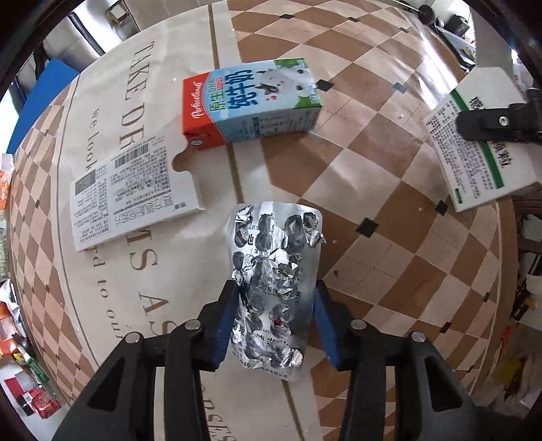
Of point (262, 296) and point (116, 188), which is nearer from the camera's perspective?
point (262, 296)

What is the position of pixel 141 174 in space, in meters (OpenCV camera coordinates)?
(-0.132, -0.055, 0.173)

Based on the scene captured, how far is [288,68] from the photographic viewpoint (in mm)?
136

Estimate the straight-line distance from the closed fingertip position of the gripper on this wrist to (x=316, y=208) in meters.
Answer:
0.08

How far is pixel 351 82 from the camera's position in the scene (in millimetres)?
172

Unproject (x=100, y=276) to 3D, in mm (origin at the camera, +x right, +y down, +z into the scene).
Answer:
(-200, 53, 174)

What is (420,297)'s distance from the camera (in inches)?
6.74

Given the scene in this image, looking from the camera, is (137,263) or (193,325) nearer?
(193,325)

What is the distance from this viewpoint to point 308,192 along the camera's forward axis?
0.17 metres

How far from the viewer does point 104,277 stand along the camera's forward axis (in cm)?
17.4

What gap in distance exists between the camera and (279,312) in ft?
0.37

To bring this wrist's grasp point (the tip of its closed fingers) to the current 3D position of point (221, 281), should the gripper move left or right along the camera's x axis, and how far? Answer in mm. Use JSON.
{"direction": "left", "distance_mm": 45}

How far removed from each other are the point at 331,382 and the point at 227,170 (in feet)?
0.77

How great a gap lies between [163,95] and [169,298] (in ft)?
0.71

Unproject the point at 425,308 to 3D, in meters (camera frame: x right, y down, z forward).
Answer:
(0.164, 0.085, 0.171)

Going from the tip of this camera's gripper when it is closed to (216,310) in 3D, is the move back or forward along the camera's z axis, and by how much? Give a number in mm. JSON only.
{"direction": "back", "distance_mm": 48}

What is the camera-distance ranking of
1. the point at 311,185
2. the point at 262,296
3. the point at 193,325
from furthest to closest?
the point at 311,185 > the point at 262,296 > the point at 193,325

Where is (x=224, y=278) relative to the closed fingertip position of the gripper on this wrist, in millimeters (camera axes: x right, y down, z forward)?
(-43, 6, 43)

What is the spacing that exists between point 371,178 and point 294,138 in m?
0.08

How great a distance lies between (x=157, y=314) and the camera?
17.4cm

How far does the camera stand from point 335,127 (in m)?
0.17

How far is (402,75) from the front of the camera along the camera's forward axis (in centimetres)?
17.2

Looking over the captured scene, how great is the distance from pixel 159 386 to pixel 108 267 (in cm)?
15.5

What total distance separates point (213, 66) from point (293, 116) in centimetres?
12.9

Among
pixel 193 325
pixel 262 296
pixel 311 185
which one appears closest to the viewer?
pixel 193 325

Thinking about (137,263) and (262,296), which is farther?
(137,263)

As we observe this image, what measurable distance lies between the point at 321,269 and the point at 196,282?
0.359 ft
